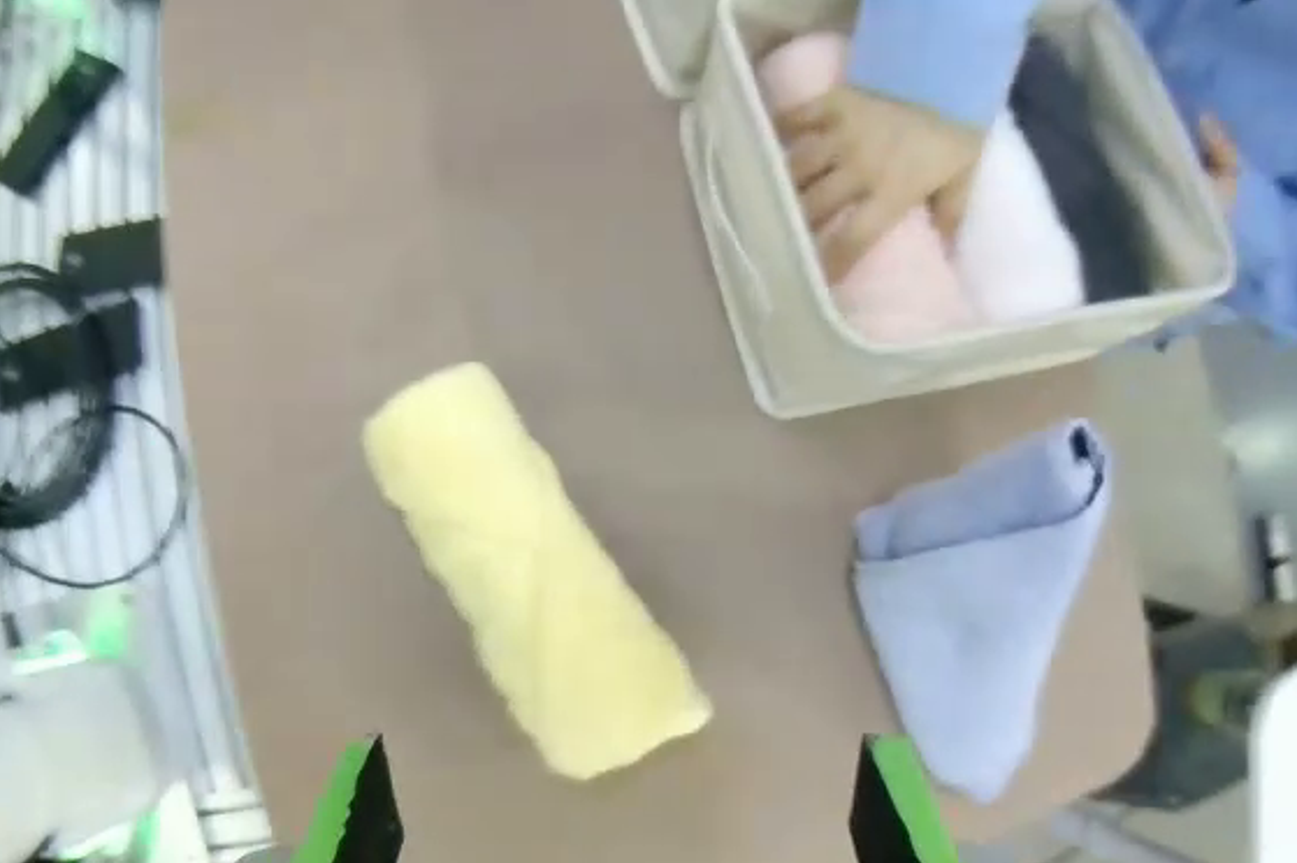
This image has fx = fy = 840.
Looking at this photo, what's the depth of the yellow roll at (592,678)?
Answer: 40.4 centimeters, roughly.
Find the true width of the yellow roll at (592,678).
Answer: roughly 7.8 centimeters
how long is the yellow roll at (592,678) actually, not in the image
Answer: Estimated 21.5 centimeters.
